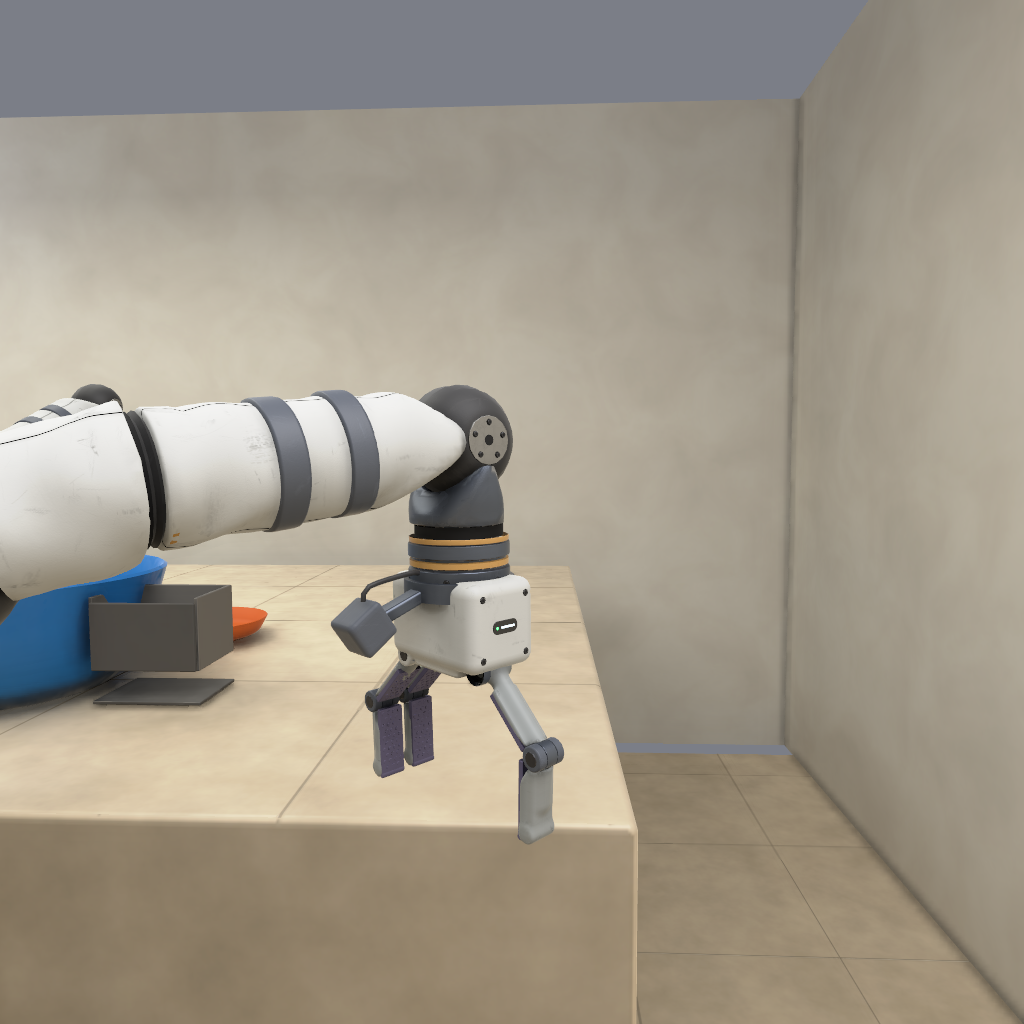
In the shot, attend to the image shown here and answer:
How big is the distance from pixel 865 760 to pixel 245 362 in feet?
8.91

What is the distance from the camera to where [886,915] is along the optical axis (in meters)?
1.86

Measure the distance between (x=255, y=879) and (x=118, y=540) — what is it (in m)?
0.65

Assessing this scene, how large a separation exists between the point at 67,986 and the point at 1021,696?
1730mm

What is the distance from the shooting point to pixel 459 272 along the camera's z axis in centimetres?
291.4

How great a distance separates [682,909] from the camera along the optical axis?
188.9 cm

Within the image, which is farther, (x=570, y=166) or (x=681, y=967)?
(x=570, y=166)

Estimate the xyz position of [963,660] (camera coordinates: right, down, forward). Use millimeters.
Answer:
(1080, 355, 1715)

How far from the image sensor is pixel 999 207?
158.0cm

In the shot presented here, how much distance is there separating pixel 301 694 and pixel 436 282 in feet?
6.90

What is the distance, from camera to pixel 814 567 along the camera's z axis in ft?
8.71

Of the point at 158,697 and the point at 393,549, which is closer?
the point at 158,697

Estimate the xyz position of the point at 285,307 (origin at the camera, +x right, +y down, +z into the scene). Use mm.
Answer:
(-933, -843, 2954)

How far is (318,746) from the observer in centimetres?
100.2

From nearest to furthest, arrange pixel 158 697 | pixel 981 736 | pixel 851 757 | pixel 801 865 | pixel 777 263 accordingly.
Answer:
pixel 158 697 → pixel 981 736 → pixel 801 865 → pixel 851 757 → pixel 777 263

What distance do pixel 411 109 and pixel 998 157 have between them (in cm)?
213.5

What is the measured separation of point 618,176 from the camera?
2.86m

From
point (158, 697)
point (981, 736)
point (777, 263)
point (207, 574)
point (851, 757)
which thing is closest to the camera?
point (158, 697)

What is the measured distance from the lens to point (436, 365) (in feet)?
9.66

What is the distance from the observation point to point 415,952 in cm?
80.1

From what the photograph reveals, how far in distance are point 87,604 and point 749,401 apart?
8.090 ft

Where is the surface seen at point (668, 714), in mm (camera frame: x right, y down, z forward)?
(655, 847, 2999)

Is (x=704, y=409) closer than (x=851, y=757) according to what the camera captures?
No
